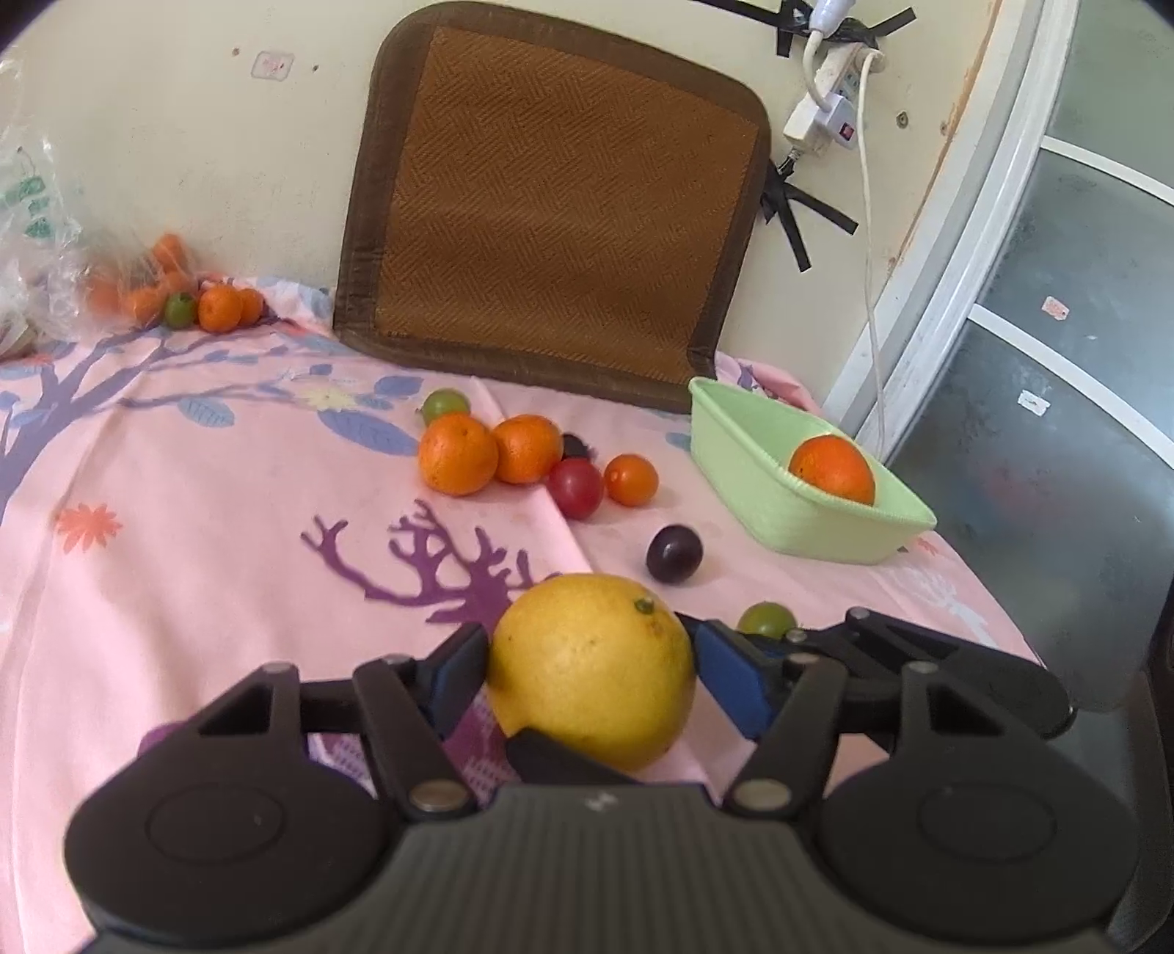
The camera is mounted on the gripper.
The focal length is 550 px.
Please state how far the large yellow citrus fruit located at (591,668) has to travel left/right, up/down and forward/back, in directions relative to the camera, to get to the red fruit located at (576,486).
1.0 cm left / 4.6 cm up / 14.6 cm forward.
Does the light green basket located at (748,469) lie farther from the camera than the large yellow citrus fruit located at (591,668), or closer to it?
Farther.
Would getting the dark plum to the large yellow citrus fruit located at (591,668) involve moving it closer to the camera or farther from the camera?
Closer.
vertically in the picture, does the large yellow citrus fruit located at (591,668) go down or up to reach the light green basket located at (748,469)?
Up.
